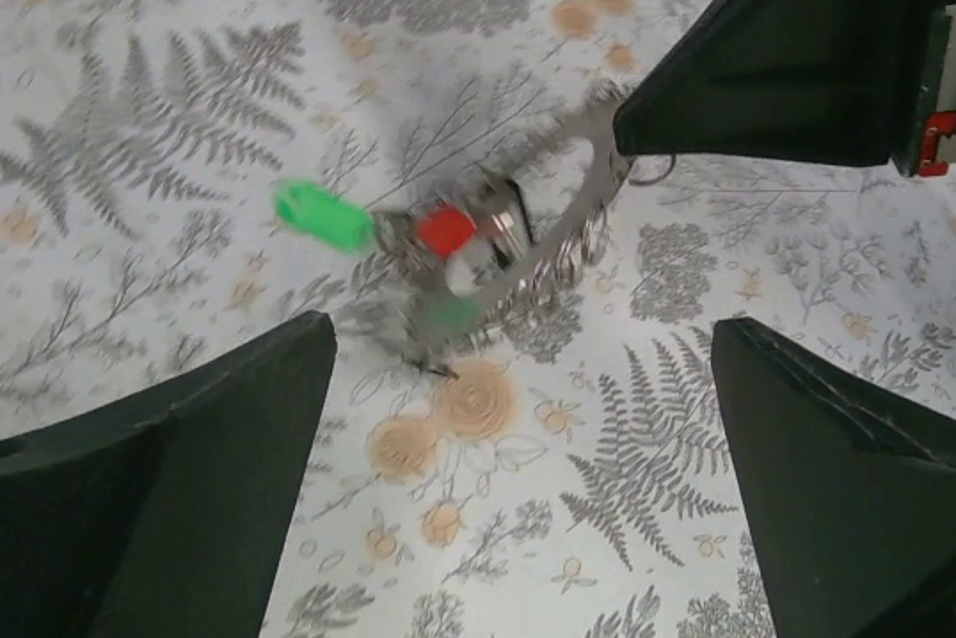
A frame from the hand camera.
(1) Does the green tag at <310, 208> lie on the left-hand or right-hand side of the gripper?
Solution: Left.
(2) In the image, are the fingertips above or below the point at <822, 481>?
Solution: Above.
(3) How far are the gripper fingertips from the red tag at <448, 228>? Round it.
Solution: 0.19 m.
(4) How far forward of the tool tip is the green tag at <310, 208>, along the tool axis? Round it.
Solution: 0.15 m.
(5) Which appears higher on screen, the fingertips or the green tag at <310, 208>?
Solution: The green tag at <310, 208>.
